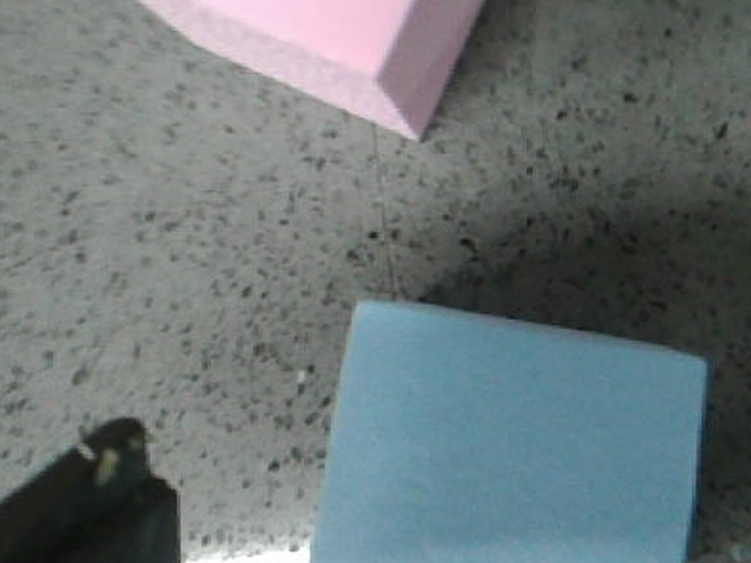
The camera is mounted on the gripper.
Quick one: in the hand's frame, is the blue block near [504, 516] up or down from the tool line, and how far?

24 millimetres down

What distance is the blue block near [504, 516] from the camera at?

148 millimetres

